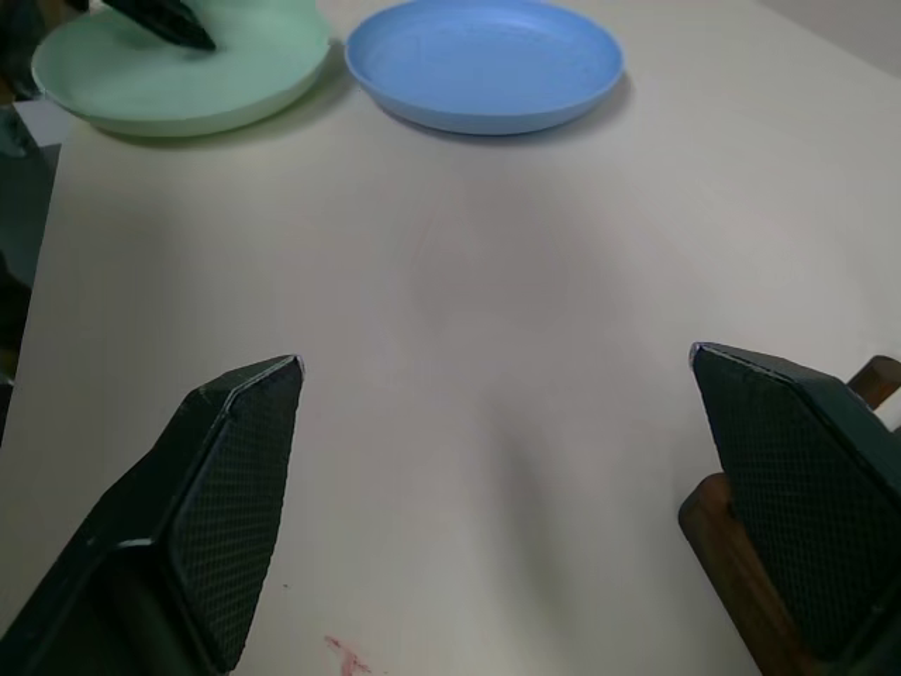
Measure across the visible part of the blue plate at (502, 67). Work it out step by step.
True span: about 18.8 cm
Edge pixels: (349, 67), (622, 67)
Apparent span = 622 - 349 = 273 px
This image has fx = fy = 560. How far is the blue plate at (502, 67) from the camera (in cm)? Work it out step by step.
Distance from the camera = focal length * true span / apparent span = 560 * 18.8 / 273 = 38.6 cm
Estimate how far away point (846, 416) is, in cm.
6.8
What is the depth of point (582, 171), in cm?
32.5
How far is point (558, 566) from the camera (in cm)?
18.3
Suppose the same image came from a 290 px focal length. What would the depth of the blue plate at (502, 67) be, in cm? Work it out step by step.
Distance from the camera = focal length * true span / apparent span = 290 * 18.8 / 273 = 20.0 cm
